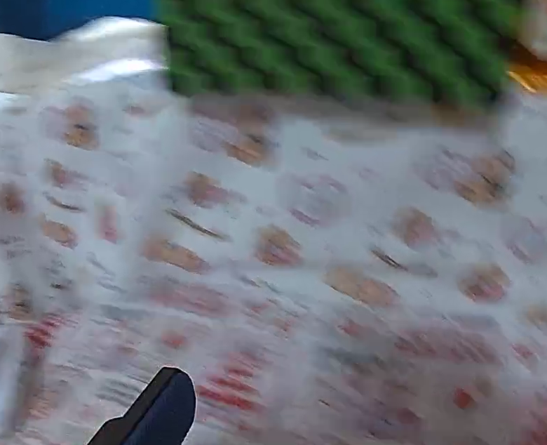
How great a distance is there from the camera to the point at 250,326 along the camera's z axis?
0.268 meters

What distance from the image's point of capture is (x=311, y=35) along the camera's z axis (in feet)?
0.592

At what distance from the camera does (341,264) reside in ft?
0.863

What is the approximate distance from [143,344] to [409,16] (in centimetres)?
23.7

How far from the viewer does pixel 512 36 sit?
15.1cm

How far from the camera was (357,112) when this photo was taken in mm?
212

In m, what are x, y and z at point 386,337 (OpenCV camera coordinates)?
(0.067, 0.070, 0.249)

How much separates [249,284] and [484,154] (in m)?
0.174

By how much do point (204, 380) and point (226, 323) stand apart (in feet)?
0.156

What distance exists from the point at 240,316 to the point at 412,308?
0.113 meters

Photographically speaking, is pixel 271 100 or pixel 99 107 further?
pixel 99 107

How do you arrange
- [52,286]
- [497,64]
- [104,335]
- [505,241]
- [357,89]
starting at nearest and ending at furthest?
1. [497,64]
2. [357,89]
3. [505,241]
4. [104,335]
5. [52,286]

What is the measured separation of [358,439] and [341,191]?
0.435ft

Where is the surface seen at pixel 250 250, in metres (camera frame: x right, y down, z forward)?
(-0.015, 0.018, 0.277)

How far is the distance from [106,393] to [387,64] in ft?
0.759

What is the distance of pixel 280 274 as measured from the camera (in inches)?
11.04

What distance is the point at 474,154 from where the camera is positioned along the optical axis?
204mm

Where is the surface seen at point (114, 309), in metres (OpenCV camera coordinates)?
(-0.122, 0.062, 0.305)

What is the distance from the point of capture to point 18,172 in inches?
12.49

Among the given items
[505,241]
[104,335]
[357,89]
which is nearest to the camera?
[357,89]

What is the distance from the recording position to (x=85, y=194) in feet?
0.986

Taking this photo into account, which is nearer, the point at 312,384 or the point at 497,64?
the point at 497,64

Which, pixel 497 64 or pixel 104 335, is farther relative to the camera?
pixel 104 335
